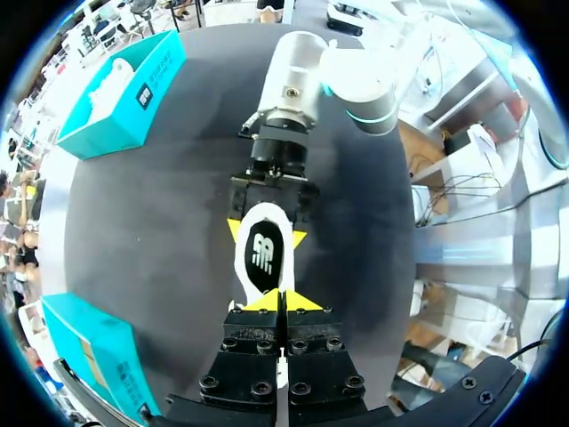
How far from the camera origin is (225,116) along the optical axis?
0.359 metres

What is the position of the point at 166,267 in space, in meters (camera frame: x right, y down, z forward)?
(-0.221, 0.094, 0.299)

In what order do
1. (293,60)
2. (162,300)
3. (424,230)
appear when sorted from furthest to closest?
(424,230)
(162,300)
(293,60)

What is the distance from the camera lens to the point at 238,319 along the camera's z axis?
3.16 inches

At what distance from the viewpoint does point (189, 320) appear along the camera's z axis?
287 mm

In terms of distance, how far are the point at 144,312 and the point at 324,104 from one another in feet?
2.036

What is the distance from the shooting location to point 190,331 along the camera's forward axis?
28.3 cm

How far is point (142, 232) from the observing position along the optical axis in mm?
303

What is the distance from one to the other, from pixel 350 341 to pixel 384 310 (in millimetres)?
96

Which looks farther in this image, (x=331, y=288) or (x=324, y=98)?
(x=324, y=98)

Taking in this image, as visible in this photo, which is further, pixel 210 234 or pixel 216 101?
pixel 216 101

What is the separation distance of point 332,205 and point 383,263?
0.536ft

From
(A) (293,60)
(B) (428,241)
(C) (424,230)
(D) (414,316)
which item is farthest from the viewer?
(D) (414,316)

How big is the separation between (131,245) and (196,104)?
0.352 meters

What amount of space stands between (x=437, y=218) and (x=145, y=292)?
1.059 meters

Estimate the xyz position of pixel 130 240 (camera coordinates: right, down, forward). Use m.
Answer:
(-0.320, 0.048, 0.296)

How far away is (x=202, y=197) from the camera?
1.073 ft

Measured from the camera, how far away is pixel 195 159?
1.105 ft

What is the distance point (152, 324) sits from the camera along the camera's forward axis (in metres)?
0.273

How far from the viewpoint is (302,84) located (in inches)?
8.63

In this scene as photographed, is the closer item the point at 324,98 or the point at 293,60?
the point at 293,60

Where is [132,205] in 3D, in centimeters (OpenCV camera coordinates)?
(-32.1, -2.7, 30.8)

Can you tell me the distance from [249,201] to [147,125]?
34.2cm
